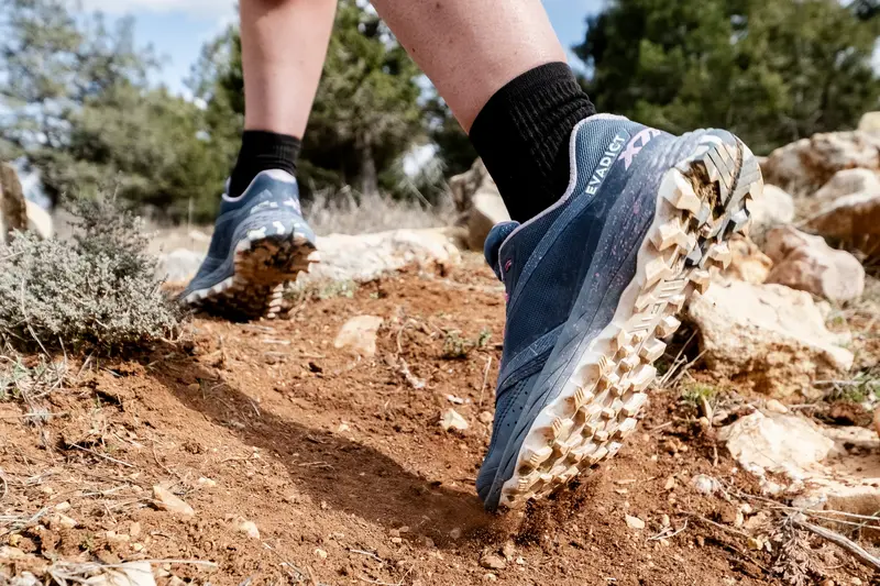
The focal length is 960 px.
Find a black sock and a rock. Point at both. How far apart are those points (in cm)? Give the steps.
Black sock: pixel (531, 136), depth ≈ 63.5 cm
Rock: pixel (767, 338), depth ≈ 89.7 cm
Offset across the image ≈ 28.5 cm
Depth offset = 89.7 - 63.5 = 26.2 cm
Straight-line distance = √(offset across the image² + depth offset²) = √(28.5² + 26.2²) = 38.7 cm
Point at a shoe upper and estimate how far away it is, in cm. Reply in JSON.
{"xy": [570, 274], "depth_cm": 62.3}
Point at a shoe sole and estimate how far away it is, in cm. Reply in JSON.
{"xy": [641, 320], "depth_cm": 58.7}
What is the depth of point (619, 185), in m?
0.598
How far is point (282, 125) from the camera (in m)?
0.991
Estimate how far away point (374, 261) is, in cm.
130.2
